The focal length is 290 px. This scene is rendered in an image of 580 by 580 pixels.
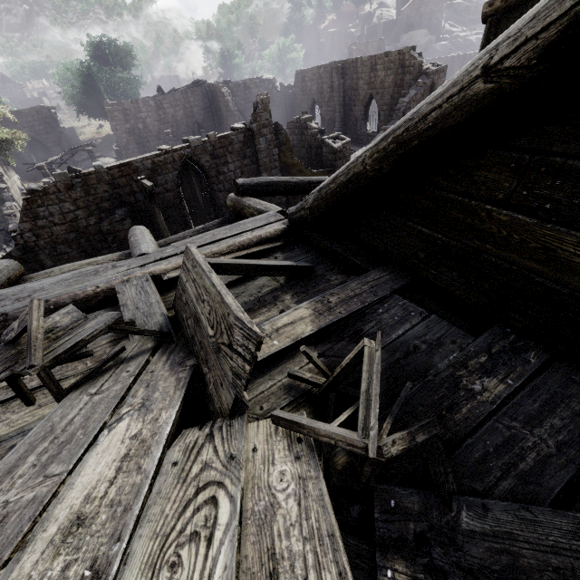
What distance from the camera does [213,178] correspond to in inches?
615

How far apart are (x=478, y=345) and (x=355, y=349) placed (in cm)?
111

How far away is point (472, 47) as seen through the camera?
74875 mm

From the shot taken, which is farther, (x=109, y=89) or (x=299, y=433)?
(x=109, y=89)

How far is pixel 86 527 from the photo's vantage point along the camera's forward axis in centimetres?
104

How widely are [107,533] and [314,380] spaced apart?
129cm

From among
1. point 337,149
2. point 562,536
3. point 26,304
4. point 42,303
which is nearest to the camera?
point 562,536

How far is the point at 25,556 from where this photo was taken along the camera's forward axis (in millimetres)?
961

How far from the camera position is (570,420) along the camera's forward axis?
161cm

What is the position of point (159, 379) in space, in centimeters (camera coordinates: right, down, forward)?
(-91, 63, 204)

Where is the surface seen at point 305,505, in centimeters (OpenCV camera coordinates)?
(6, 83, 112)

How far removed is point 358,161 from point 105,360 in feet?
8.75

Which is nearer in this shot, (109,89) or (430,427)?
(430,427)

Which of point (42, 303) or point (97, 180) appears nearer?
point (42, 303)

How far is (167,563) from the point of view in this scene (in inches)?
36.6

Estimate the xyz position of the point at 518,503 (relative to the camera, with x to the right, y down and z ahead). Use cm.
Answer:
(100, 94, 127)

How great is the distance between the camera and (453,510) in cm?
127

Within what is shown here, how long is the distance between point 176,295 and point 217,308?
1.31 metres

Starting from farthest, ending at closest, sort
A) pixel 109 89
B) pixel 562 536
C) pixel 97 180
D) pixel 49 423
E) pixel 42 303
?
pixel 109 89 > pixel 97 180 > pixel 42 303 > pixel 49 423 > pixel 562 536

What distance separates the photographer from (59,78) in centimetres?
4847

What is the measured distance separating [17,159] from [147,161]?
2764 centimetres

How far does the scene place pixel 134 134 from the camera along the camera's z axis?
28766 millimetres

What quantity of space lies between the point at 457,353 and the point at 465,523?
1.12 meters
